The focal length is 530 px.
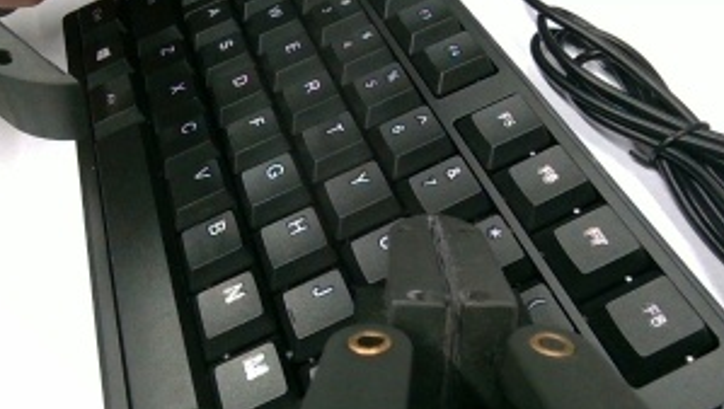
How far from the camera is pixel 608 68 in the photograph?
161 mm

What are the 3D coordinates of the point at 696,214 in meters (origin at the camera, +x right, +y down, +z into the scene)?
(0.084, 0.002, 0.129)

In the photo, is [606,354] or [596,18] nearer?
[606,354]

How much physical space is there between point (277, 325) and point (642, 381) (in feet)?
0.253

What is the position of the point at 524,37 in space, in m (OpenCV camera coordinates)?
(0.055, -0.056, 0.178)

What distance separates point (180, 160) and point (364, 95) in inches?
2.16

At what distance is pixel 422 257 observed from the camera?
7.9 centimetres

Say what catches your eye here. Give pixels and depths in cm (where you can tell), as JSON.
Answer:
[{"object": "keyboard", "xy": [265, 156], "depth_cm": 14.4}, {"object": "cable", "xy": [713, 170]}]

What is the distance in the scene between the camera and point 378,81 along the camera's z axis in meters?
0.149

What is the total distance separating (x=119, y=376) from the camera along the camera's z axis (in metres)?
0.123

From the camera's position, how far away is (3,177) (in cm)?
18.5

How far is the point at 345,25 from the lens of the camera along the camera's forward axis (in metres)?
0.166

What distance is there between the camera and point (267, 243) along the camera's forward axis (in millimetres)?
129

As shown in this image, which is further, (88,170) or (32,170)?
(32,170)

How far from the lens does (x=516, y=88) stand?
14.2 cm

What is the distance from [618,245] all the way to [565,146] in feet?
0.100

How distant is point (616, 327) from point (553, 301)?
0.013m

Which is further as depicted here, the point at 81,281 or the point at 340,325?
the point at 81,281
